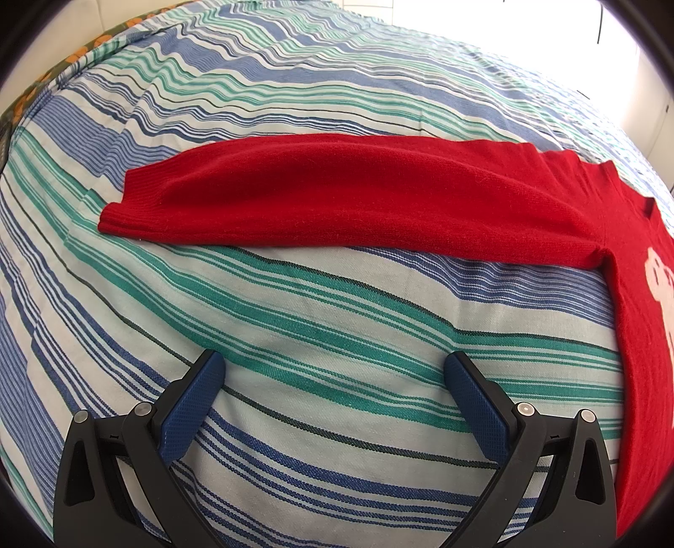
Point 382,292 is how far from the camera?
Roughly 9.9 centimeters.
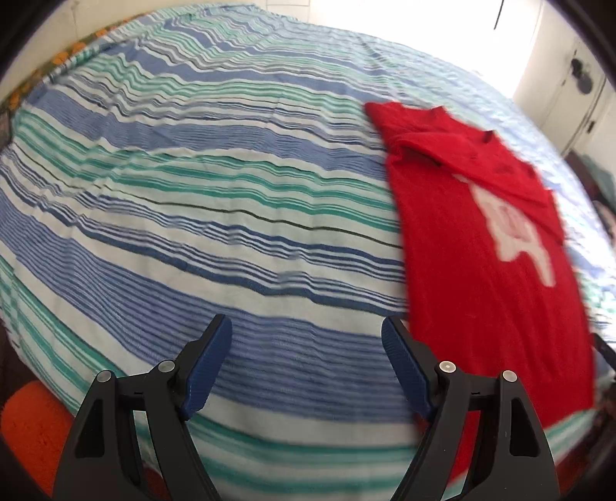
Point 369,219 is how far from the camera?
Roughly 17.3 centimeters.
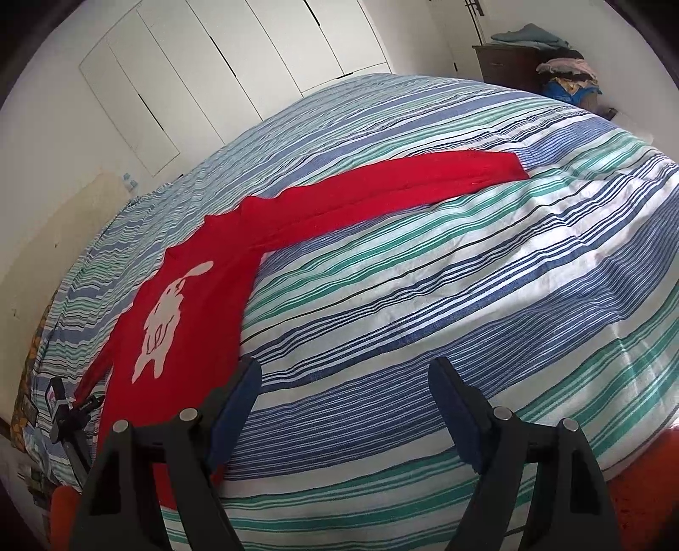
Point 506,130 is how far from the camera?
Roughly 27.9 centimeters.
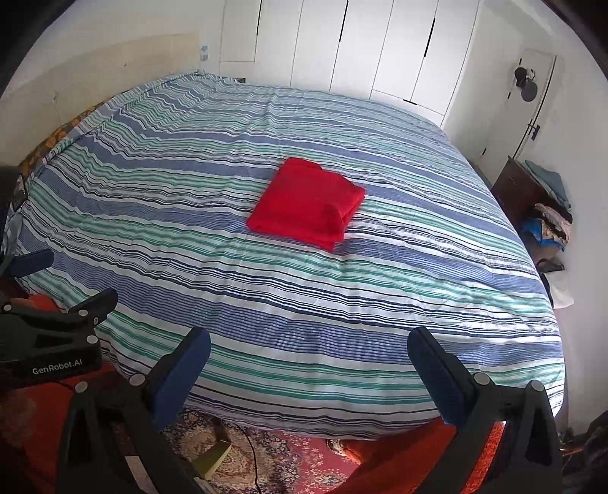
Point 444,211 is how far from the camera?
Roughly 57.1 centimeters.
